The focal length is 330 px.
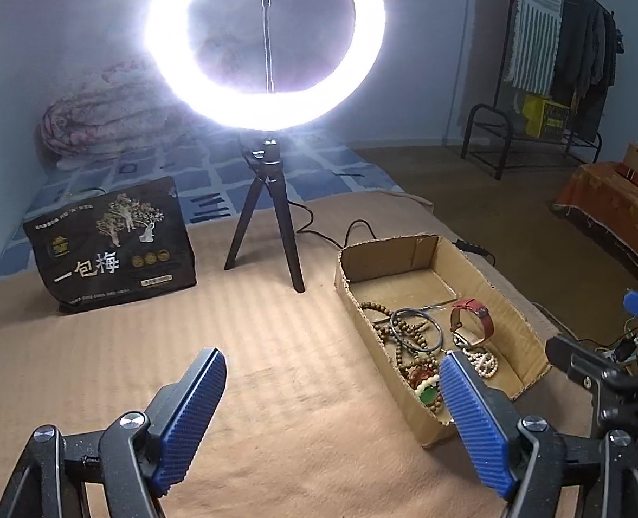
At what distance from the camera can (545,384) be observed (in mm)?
327

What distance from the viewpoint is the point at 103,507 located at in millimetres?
201

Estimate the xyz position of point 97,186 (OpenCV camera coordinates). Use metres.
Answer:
(-0.608, -0.201, 0.755)

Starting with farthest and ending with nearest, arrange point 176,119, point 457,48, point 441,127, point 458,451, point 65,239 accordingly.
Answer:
point 441,127 > point 457,48 > point 176,119 > point 65,239 > point 458,451

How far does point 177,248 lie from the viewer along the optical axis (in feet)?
1.40

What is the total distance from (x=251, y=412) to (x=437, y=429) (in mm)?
182

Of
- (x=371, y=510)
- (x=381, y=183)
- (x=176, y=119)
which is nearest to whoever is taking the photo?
(x=371, y=510)

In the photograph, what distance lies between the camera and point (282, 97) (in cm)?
35.1

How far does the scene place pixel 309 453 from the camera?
0.910 feet

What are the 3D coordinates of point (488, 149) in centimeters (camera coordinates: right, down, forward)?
(121.2, -79.7, 209.1)

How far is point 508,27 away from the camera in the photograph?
4.147 feet

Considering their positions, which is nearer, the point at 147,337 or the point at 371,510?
the point at 371,510

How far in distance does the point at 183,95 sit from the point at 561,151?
10.702 ft

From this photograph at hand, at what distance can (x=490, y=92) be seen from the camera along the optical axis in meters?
1.93

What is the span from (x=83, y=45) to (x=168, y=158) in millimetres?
768

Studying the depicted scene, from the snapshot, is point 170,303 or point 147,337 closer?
point 147,337

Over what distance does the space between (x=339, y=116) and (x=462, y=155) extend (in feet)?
2.66

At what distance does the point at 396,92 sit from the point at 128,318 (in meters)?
1.86

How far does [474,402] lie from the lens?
3.14 inches

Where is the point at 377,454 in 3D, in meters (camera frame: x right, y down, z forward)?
(0.054, 0.186, 0.276)

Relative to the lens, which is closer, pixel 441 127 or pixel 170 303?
pixel 170 303

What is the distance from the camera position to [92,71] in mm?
735

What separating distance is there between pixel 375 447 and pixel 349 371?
3.72 inches
